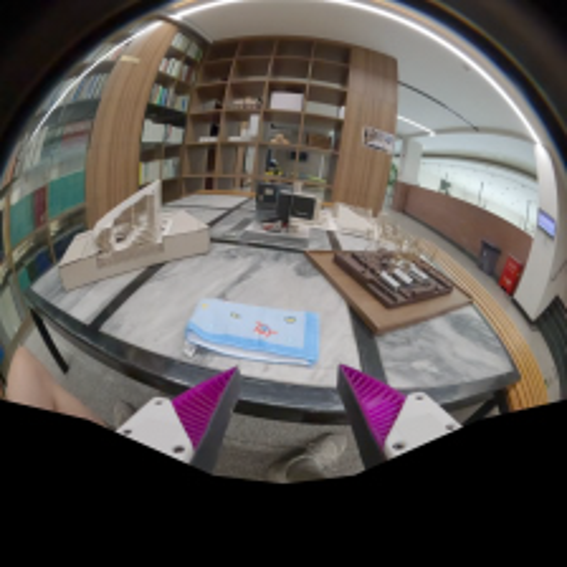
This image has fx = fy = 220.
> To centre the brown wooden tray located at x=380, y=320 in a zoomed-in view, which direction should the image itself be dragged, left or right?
Left
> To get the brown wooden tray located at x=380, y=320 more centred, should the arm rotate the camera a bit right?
Yes
